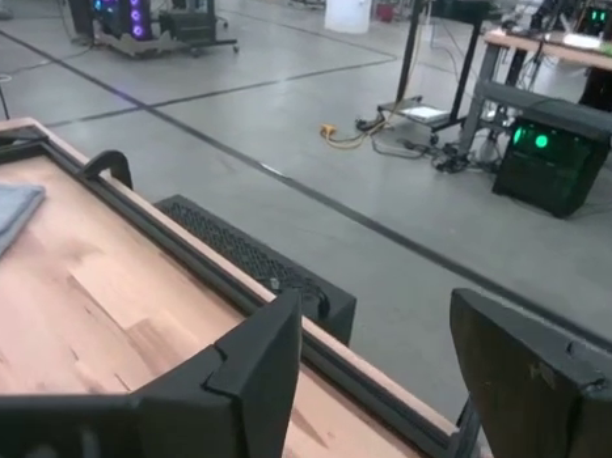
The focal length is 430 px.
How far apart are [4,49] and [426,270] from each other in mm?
4580

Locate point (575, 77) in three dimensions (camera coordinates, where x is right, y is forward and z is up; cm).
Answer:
(194.8, 291.8, 109.3)

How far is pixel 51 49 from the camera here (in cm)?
438.9

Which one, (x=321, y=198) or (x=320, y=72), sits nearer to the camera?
(x=321, y=198)

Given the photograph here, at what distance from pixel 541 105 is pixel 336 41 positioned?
11.752ft

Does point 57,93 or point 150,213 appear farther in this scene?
point 57,93

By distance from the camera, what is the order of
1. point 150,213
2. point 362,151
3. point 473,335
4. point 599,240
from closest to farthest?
point 473,335, point 150,213, point 599,240, point 362,151

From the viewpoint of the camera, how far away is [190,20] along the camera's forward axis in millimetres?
4407

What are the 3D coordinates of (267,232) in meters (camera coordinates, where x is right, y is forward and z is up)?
(-0.180, 2.090, -0.016)

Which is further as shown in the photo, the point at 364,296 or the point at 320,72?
the point at 320,72

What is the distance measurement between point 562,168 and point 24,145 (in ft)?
8.21

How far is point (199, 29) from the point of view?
449.5 centimetres

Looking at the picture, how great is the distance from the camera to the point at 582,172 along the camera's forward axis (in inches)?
88.87

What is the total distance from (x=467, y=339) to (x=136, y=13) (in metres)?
4.82

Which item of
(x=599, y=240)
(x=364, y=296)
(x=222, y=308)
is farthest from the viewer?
(x=599, y=240)

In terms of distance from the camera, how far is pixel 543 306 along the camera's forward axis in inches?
69.24

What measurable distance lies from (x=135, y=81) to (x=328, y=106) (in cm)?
166.6

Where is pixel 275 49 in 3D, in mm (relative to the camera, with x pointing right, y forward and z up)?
(-344, 5012, 2110)

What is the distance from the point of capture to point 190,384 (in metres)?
0.06

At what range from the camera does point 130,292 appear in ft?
1.55

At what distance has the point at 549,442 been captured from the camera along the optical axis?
0.06m

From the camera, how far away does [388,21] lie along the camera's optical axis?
607.4cm

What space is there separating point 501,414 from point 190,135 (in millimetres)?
3042
